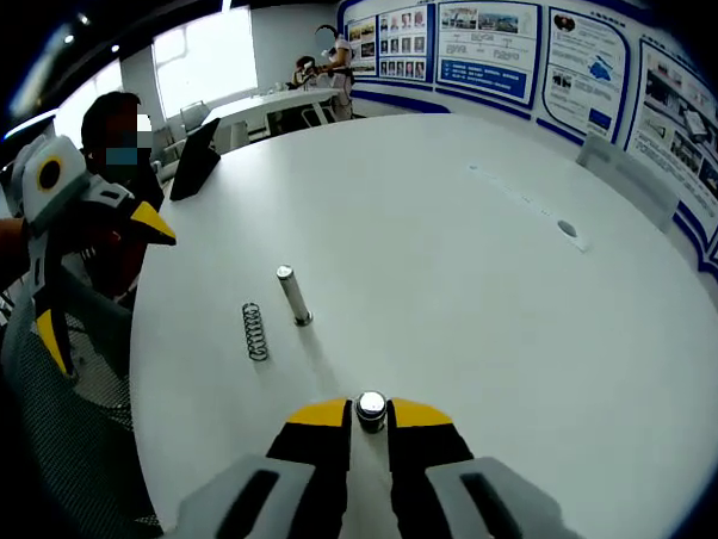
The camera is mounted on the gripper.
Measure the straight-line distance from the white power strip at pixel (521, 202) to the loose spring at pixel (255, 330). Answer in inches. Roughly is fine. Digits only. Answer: 16
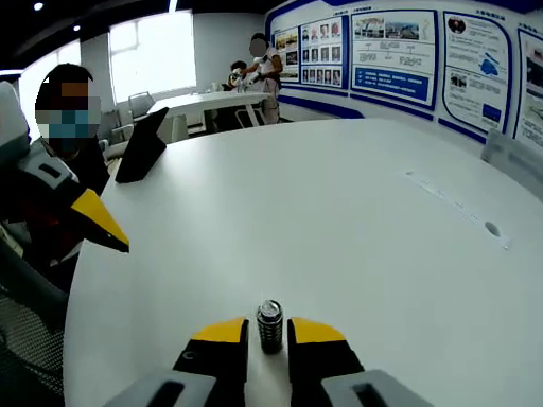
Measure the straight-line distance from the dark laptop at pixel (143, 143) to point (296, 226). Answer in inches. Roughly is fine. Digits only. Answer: 16
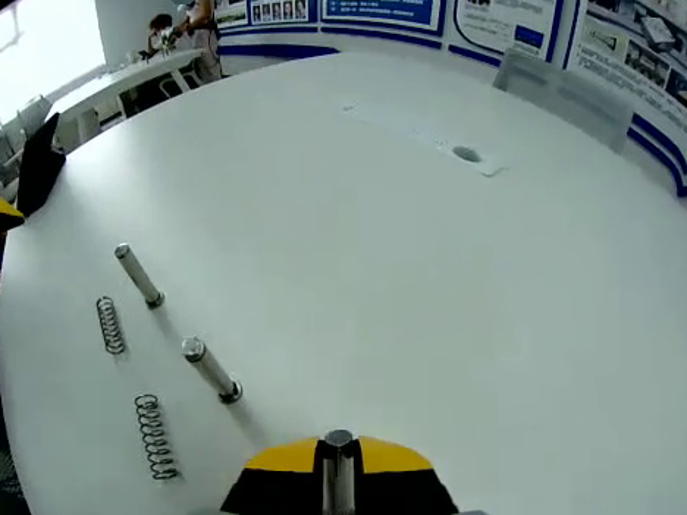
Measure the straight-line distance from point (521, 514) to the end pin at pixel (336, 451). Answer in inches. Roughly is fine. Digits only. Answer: 5
